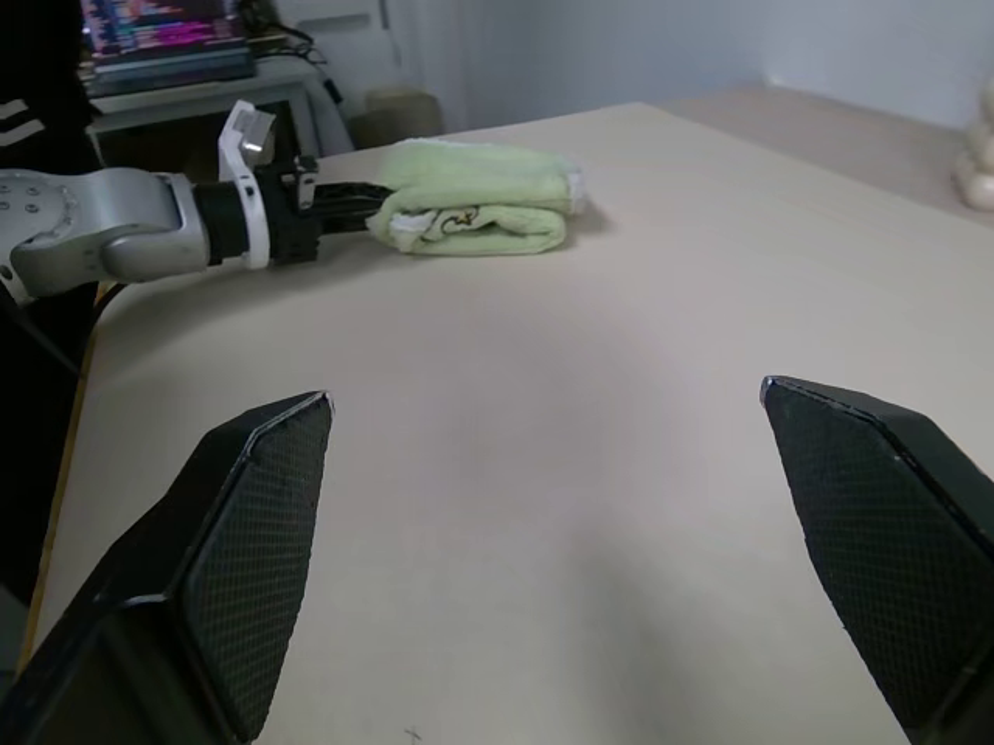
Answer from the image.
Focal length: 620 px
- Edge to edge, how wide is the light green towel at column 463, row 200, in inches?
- approx. 5.2 in
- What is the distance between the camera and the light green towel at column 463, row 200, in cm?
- approx. 42.5 cm
